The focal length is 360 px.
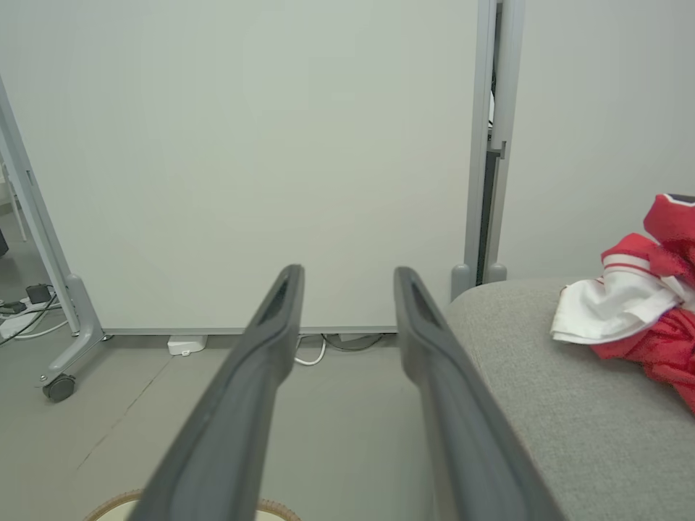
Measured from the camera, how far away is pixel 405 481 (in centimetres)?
59.7

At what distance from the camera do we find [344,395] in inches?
30.77

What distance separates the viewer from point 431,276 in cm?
80.2

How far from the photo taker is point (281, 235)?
792 mm

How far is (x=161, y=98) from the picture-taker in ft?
2.270

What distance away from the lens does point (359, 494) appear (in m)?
0.583

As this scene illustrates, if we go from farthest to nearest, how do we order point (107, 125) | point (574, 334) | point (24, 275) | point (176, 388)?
point (24, 275) > point (176, 388) > point (107, 125) > point (574, 334)

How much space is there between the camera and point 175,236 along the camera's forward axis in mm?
818

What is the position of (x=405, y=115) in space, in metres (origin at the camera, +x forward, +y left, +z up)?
(0.666, -0.108, 0.275)

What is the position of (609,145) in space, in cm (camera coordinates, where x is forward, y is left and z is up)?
(64.8, -49.5, 21.7)

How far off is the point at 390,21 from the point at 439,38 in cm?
9.0

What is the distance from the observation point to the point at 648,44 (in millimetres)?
572

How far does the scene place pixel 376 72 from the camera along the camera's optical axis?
0.639 metres

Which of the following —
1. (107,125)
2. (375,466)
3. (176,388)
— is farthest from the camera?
(176,388)

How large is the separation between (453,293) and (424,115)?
39.3 centimetres

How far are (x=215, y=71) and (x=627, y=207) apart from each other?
85.2 centimetres

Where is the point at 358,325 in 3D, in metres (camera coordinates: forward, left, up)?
(0.875, -0.026, -0.162)

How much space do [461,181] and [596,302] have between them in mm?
439

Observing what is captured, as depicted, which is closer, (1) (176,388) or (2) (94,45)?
(2) (94,45)

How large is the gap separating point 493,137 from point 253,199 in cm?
50.2

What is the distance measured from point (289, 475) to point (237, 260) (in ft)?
1.506
